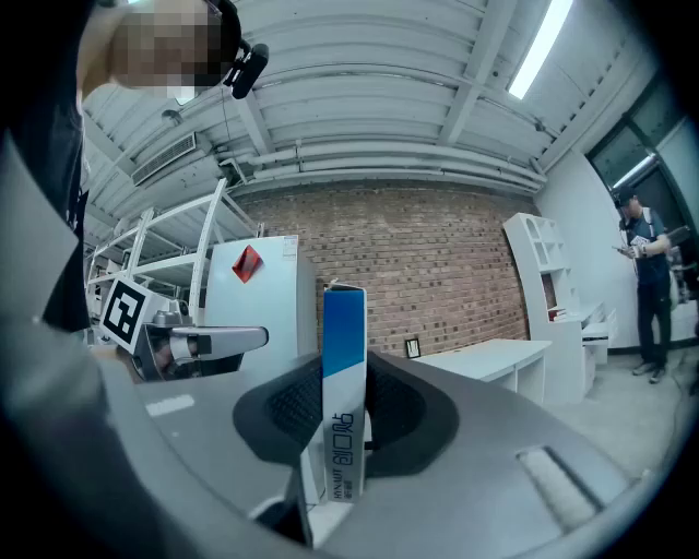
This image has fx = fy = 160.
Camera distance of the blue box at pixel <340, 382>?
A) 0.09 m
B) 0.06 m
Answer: A
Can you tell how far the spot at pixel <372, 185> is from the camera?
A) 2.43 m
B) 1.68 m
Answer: B
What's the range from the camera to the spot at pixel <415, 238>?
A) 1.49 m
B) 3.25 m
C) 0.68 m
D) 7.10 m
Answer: A
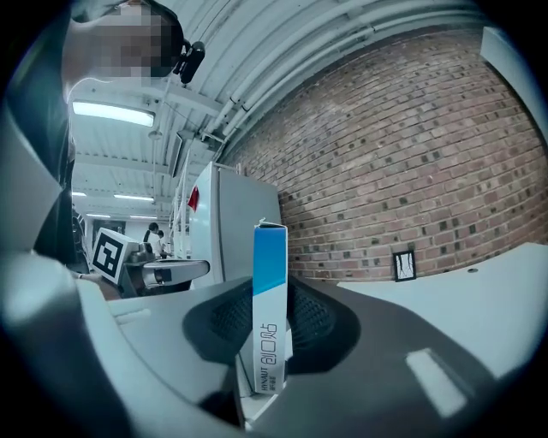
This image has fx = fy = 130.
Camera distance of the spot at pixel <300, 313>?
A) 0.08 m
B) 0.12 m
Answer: A
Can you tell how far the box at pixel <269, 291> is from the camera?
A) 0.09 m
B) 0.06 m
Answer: A
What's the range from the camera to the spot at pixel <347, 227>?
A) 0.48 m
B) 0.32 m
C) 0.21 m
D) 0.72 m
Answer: D
